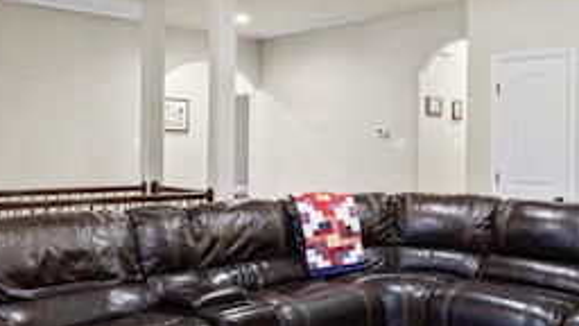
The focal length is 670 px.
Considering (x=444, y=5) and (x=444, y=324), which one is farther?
(x=444, y=5)

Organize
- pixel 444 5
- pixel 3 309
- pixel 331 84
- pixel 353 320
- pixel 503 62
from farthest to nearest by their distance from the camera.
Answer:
pixel 331 84
pixel 444 5
pixel 503 62
pixel 353 320
pixel 3 309

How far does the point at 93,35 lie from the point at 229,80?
263 centimetres

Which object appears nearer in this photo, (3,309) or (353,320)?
(3,309)

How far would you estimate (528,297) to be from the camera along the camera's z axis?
361 cm

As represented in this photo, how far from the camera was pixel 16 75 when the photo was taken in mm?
6979

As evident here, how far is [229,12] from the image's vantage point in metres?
5.68

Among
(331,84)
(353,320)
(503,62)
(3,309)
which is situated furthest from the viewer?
(331,84)

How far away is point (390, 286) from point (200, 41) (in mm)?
5166

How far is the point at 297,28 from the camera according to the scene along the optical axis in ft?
26.8

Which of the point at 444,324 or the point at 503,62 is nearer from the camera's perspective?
the point at 444,324

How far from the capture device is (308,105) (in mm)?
8441

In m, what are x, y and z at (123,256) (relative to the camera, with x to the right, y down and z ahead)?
(-0.86, 0.49, 3.61)

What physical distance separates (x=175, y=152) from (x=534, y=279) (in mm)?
5464

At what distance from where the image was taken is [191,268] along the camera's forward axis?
12.7 feet

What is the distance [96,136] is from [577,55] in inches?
198

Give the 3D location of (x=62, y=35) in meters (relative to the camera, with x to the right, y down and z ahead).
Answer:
(-2.41, -1.38, 7.25)

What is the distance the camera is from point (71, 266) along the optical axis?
3398 mm

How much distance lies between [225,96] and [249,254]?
6.08ft

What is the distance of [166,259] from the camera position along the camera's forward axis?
147 inches

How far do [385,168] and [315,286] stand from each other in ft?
12.3

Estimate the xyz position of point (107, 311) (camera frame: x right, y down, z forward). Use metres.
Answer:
(-0.89, 0.72, 3.40)

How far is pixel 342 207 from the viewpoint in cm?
447
